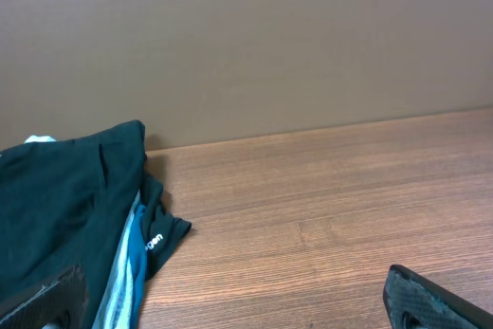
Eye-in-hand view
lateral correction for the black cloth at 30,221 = left
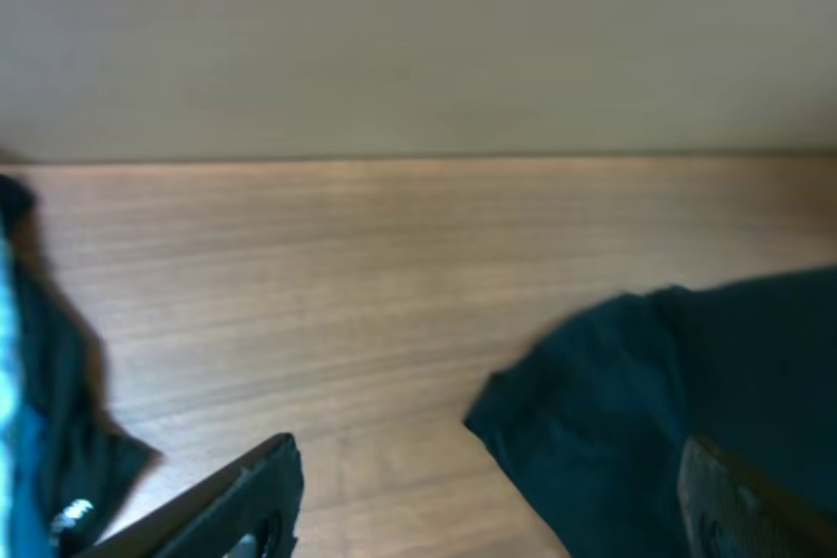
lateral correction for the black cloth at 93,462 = left
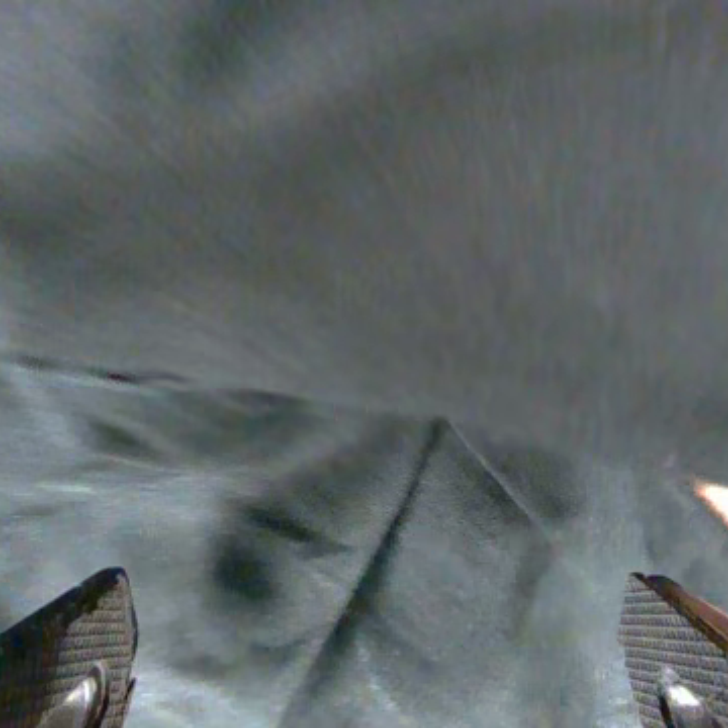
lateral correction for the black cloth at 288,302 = left
